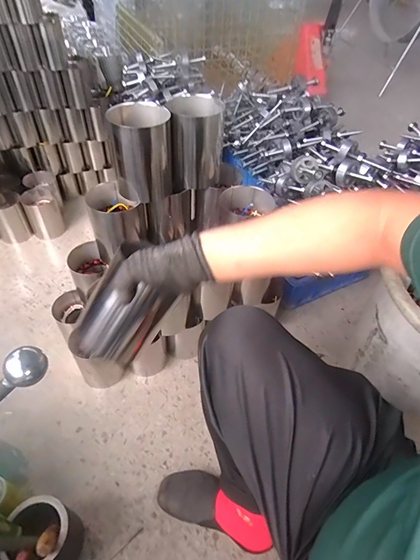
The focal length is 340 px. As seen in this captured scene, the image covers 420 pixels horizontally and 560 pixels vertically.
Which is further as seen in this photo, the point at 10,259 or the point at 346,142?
the point at 10,259

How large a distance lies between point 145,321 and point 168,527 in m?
0.484

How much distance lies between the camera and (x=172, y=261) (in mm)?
430

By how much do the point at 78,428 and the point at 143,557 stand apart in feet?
1.042

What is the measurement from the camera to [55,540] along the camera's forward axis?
0.578m

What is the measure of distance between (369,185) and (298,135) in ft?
1.355

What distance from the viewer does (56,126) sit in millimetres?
1305

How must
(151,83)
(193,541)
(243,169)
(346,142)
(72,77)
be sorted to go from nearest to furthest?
(193,541) → (346,142) → (72,77) → (151,83) → (243,169)

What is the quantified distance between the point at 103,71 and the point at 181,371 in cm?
136.6

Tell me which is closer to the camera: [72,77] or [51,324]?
[51,324]

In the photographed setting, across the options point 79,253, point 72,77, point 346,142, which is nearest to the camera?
point 79,253

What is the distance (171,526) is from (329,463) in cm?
48.2

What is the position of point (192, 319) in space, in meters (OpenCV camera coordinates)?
(-0.047, 0.108, 0.929)

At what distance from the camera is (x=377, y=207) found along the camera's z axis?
395 millimetres

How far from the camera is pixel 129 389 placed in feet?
3.068

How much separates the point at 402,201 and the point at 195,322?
0.635 m

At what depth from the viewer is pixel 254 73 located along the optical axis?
2.006 m

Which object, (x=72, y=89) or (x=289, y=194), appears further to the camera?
(x=72, y=89)

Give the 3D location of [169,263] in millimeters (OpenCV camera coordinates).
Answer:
(-51, -21, 429)

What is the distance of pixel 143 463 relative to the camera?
2.649 feet

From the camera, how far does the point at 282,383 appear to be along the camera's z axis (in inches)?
17.56

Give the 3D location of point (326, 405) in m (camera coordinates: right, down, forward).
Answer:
(0.152, 0.164, 0.445)

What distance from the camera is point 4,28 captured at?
41.67 inches
